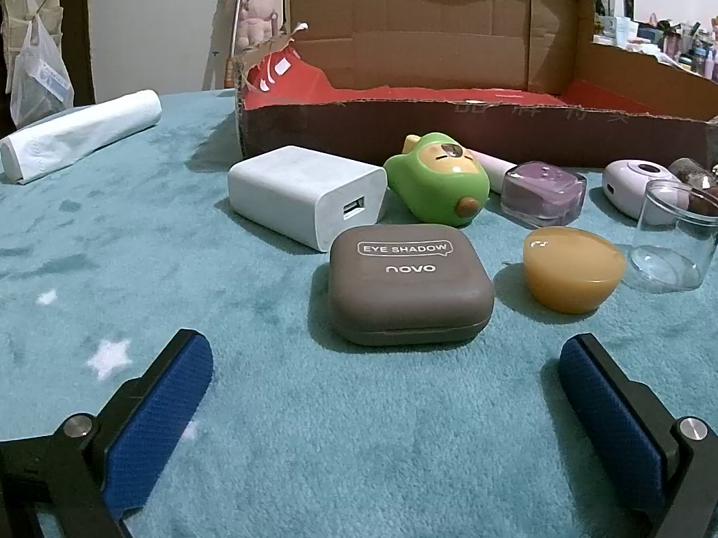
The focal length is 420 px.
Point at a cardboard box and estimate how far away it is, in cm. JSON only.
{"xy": [498, 65], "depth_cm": 46.6}
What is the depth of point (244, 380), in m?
0.10
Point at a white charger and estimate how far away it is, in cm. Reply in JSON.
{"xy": [309, 195], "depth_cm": 15.3}
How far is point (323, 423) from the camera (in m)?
0.09
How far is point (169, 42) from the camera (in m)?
1.27
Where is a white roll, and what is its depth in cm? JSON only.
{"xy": [54, 143], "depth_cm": 24.2}
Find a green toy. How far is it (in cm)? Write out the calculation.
Pixel: (438, 177)
Endpoints: (403, 151), (477, 213)
Size in the image = sqrt((477 - 403)^2 + (213 - 151)^2) = 97 px
Physical size: about 4.2 cm
Distance = focal length * physical size / size in the image = 420 * 4.2 / 97 = 18.2 cm
